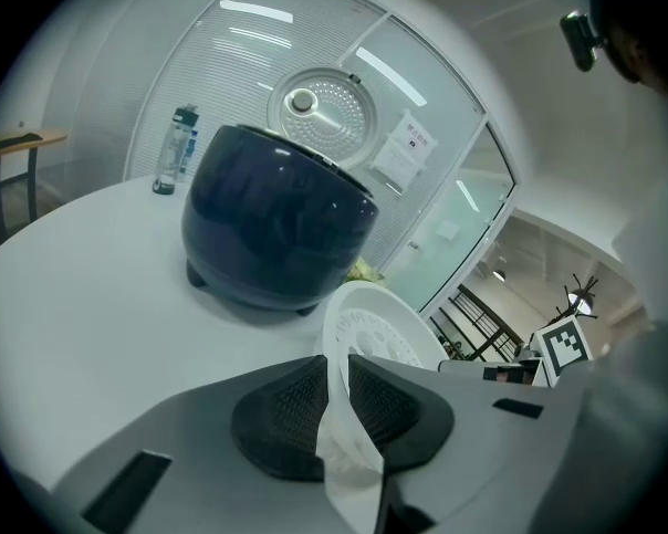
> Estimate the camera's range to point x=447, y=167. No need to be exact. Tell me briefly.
From where the picture was taken, point x=447, y=167 is about 105 cm away.
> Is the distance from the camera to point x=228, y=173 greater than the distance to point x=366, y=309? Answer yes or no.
No.
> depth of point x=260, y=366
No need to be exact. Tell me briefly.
Point x=260, y=366 sits 17 cm from the camera.
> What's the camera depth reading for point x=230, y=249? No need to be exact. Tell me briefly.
Looking through the camera, point x=230, y=249 is about 15 cm away.
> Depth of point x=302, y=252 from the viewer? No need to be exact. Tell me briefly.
From the lens, point x=302, y=252 is about 17 cm away.
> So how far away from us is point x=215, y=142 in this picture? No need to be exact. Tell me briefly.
The range from the camera to point x=215, y=142 is 13 cm.
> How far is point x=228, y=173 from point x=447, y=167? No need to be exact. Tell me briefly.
Straight-line distance, point x=228, y=173 to point x=447, y=167: 151 cm.
